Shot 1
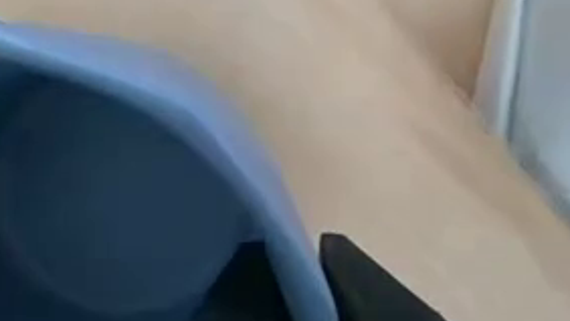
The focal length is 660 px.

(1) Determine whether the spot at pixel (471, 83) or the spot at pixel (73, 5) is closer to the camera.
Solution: spot at pixel (73, 5)
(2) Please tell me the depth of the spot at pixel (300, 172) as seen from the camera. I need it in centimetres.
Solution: 20.2
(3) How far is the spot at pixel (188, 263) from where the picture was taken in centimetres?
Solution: 15.2
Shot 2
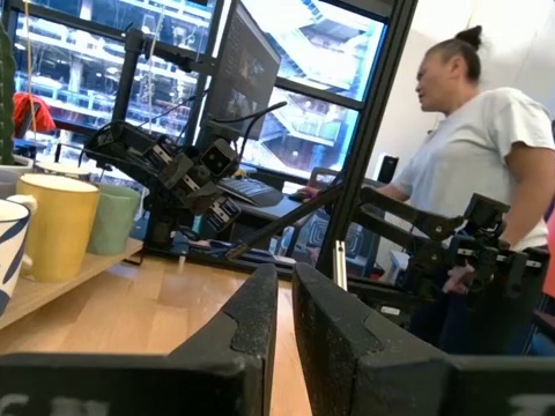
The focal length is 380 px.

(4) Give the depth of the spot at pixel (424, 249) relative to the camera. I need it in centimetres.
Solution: 87.1
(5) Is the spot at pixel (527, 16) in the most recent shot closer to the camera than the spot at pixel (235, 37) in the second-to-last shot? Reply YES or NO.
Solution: NO
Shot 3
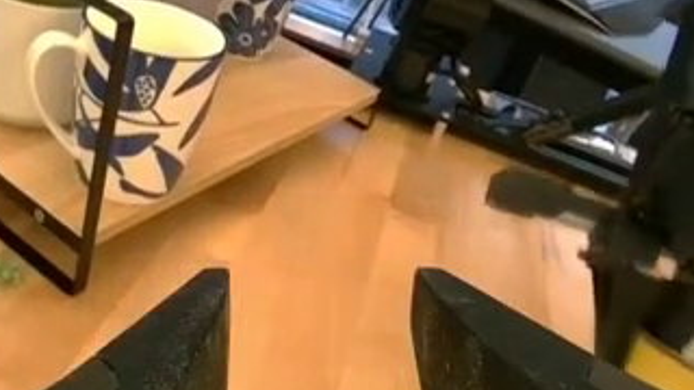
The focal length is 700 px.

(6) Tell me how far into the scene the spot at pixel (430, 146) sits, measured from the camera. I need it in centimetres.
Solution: 76.4
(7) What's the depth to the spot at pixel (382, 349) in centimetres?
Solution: 47.4
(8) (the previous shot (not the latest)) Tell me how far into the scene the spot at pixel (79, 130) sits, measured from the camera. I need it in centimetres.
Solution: 318.6
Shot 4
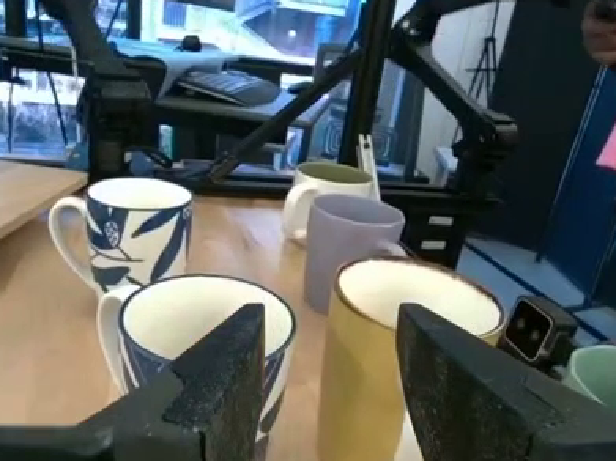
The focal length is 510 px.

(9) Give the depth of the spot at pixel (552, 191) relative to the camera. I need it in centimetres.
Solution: 320.1
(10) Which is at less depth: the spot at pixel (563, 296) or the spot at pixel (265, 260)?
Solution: spot at pixel (265, 260)
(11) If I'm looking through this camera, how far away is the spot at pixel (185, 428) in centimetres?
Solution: 5.6
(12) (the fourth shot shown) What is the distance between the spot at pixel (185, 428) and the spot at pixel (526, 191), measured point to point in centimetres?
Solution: 355.8
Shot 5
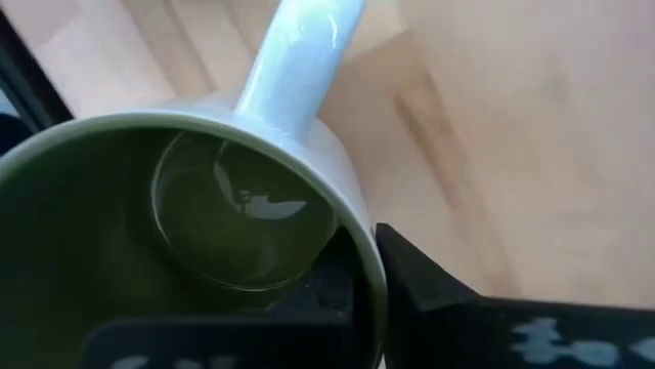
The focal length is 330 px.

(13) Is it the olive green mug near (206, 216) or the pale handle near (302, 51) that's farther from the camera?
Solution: olive green mug
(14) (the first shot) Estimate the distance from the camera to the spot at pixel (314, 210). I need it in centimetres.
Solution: 20.5
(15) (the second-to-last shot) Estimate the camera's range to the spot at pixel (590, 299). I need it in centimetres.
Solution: 278.1
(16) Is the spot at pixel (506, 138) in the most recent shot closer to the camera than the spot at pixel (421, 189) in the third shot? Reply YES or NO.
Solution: YES
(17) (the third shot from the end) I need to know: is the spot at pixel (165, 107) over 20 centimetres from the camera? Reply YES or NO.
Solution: YES
